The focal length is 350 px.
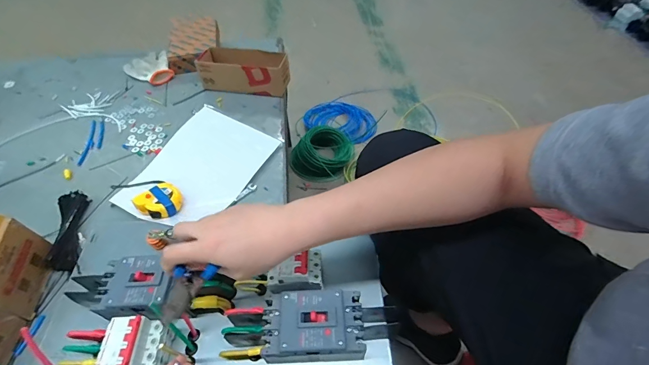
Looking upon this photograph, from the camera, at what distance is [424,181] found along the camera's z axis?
0.38m

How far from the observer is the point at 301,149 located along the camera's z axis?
49.83 inches

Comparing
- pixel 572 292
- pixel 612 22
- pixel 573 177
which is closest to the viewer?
pixel 573 177

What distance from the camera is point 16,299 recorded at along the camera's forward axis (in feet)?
1.70

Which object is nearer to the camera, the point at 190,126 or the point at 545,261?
the point at 545,261

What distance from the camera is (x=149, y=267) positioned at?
49.3 centimetres

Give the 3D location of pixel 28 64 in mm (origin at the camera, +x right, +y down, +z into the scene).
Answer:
(-950, -379, 1078)

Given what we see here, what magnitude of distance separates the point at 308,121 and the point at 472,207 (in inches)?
45.44

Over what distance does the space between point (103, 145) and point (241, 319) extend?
606 mm

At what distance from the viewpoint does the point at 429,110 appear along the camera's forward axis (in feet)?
4.95

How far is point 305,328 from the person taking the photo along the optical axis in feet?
1.41

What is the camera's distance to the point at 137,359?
16.58 inches

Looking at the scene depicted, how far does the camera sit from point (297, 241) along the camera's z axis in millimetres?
388

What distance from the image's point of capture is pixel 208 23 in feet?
3.61

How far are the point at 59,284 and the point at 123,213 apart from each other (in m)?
0.15

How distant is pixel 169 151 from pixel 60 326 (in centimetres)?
36.3

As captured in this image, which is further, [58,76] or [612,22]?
[612,22]

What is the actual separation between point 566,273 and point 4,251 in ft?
2.60

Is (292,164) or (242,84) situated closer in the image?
(242,84)

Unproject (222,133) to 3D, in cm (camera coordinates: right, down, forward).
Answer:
(-23.3, -11.0, 77.7)

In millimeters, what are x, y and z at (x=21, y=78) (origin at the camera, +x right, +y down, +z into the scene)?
(-917, -315, 1016)

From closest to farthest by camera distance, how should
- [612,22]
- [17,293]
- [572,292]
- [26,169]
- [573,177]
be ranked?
1. [573,177]
2. [572,292]
3. [17,293]
4. [26,169]
5. [612,22]

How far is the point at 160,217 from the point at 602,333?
64.1 cm
